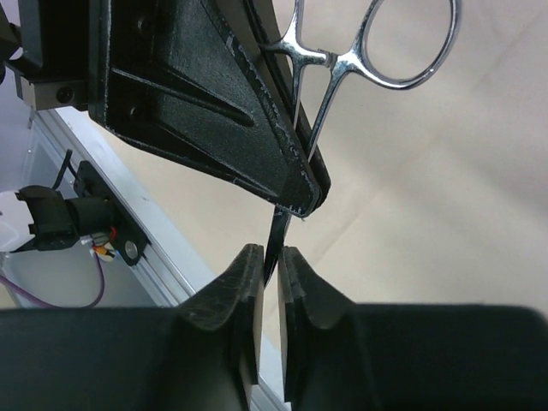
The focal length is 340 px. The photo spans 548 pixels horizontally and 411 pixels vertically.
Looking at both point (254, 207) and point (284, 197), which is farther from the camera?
point (254, 207)

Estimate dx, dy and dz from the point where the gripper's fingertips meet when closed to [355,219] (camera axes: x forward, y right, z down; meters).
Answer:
(0.181, 0.085, -0.004)

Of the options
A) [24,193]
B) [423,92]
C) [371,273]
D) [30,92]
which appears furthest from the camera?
[24,193]

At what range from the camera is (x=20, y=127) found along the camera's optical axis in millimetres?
677

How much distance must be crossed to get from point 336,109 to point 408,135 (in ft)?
0.235

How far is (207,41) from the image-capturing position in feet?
0.343

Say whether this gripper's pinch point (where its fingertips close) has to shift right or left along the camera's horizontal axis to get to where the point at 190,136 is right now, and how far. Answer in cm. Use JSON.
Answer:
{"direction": "left", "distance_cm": 2.7}

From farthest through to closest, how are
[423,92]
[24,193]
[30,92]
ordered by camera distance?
[24,193] > [423,92] > [30,92]

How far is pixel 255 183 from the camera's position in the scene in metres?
0.120

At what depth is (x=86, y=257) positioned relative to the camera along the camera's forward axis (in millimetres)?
637

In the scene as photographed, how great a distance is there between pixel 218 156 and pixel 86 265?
0.633m

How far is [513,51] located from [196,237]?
0.386m

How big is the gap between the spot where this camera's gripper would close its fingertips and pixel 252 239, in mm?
259

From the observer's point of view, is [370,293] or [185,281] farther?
[185,281]

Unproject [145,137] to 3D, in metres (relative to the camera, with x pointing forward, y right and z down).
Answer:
(0.125, -0.047, -0.025)

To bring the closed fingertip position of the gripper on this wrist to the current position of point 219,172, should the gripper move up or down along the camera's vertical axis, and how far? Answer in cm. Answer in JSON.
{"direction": "up", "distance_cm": 3.0}

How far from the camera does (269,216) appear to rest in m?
0.386

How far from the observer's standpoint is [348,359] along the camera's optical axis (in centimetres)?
2.9

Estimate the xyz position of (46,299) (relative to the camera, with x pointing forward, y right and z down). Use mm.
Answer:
(776, -525, 221)

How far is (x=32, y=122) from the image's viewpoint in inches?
26.52

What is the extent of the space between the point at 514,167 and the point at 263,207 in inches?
9.40

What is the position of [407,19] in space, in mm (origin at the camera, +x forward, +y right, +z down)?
(276, 112, -153)

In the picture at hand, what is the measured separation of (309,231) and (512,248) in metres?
0.179

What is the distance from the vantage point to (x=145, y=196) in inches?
20.00

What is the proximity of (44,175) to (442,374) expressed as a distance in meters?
0.818

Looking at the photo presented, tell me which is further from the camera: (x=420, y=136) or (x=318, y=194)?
(x=420, y=136)

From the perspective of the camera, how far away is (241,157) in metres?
0.118
